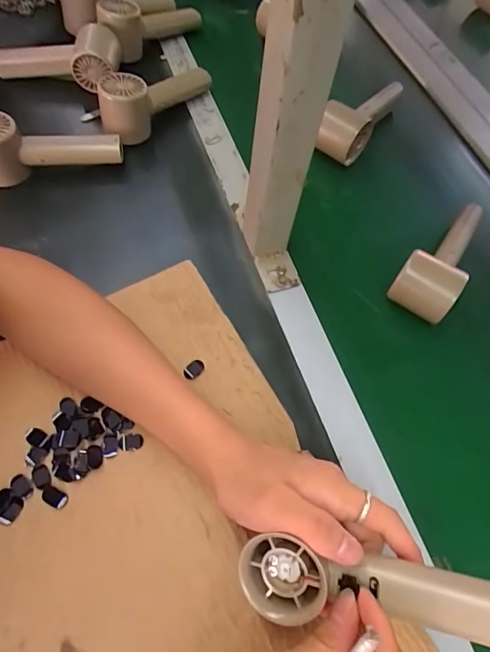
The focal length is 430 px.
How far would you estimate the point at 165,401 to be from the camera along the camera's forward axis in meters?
0.331

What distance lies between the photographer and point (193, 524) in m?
0.341

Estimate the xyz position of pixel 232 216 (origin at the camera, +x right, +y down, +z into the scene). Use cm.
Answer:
(-1.4, -12.4, 48.6)

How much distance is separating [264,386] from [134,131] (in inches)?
13.14

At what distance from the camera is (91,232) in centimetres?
49.7

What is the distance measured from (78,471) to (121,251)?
0.259 meters

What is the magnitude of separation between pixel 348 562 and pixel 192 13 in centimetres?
73.0

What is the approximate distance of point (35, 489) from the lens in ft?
1.125

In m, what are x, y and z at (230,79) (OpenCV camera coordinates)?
(-0.027, -0.454, 0.791)

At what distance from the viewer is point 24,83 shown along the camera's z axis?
0.559 m

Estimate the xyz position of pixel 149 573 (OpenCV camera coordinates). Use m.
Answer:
(-0.073, 0.188, 0.326)

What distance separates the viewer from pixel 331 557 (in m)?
0.255

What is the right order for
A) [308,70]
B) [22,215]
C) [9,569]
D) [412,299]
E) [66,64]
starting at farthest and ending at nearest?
[66,64], [22,215], [412,299], [9,569], [308,70]

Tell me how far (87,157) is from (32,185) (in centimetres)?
7.3

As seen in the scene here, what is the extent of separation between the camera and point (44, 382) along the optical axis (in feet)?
1.252

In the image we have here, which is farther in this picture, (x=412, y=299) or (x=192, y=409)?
(x=412, y=299)

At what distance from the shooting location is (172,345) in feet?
1.345

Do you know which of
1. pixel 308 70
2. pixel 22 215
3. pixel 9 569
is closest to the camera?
pixel 308 70

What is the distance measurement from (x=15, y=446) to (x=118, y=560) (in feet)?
0.409

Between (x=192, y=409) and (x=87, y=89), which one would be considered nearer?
(x=192, y=409)

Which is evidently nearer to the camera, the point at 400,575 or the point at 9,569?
the point at 400,575

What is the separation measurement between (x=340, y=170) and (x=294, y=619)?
18.92 inches

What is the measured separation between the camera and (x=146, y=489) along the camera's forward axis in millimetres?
351
